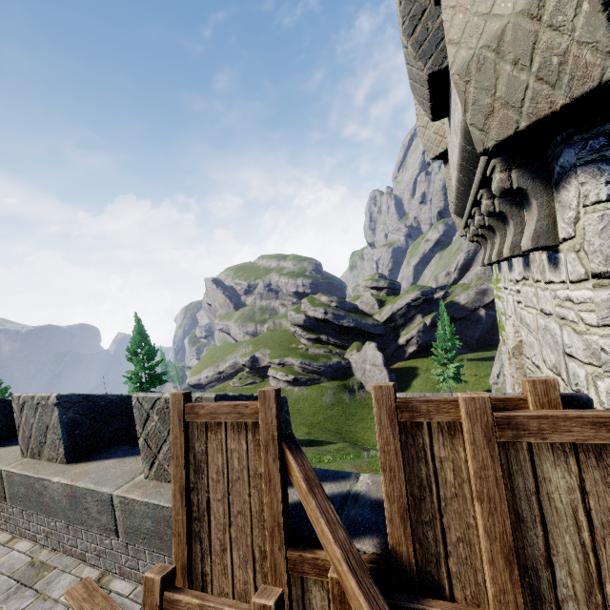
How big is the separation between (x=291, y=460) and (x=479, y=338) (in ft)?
221

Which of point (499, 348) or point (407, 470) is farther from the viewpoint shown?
point (499, 348)

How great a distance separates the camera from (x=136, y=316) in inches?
1379

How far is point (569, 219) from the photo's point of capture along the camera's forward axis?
228cm

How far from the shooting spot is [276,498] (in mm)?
2383

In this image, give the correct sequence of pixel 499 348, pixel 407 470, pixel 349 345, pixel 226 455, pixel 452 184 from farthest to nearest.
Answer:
1. pixel 349 345
2. pixel 499 348
3. pixel 452 184
4. pixel 226 455
5. pixel 407 470

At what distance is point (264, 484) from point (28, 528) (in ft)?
15.1

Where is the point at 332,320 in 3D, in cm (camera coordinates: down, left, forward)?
(296, -511, 5734)

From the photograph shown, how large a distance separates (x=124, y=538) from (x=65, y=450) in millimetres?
1830

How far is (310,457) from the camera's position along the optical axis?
29078 millimetres

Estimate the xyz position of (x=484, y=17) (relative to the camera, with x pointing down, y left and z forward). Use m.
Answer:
(-1.93, -1.20, 2.04)

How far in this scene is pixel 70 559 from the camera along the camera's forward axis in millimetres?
3986

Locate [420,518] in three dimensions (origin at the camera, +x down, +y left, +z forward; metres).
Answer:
(1.44, -0.78, 2.06)

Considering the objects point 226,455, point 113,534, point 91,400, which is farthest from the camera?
point 91,400

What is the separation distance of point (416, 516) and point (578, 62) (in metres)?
2.94

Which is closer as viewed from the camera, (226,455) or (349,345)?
(226,455)

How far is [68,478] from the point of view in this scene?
402 centimetres

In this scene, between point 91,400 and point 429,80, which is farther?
point 91,400

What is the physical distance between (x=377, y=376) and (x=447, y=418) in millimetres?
50862

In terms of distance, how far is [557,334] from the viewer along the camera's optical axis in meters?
2.86

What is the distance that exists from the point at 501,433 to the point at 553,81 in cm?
213

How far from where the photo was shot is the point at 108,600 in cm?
326

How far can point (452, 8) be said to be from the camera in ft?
7.39
